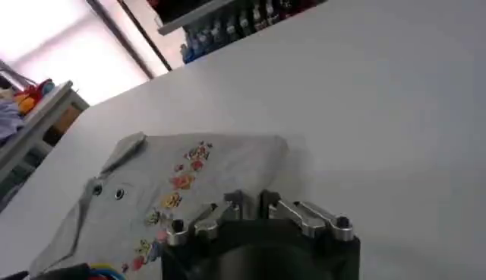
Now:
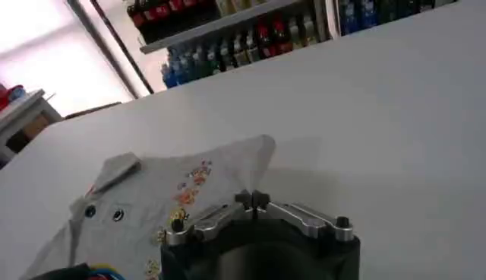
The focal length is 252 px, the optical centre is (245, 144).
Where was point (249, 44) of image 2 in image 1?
[269, 12]
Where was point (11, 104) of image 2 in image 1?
[43, 99]
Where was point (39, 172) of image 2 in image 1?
[81, 154]
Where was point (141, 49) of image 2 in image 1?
[159, 30]
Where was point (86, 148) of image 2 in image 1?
[124, 126]
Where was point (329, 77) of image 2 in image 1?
[388, 15]
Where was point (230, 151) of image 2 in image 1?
[284, 107]
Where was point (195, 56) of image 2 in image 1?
[214, 32]
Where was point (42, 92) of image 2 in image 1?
[70, 84]
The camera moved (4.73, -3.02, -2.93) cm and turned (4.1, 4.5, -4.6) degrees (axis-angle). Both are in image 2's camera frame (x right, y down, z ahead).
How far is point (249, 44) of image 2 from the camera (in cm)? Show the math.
Match in image 1: (269, 12)
Lens distortion: small
Without the rotation = (269, 12) rotated by (-4.1, -4.5, 4.6) degrees = (258, 36)
Disparity in x = 258 − 249 = 9 px, too small to triangulate
Estimated depth ≈ 125.0 cm
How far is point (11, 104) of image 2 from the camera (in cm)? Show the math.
Match in image 1: (43, 99)
Lens distortion: small
Without the rotation = (43, 99) rotated by (-4.1, -4.5, 4.6) degrees = (15, 97)
Disparity in y = 97 − 104 = -7 px, too small to triangulate
Estimated depth ≈ 108.2 cm
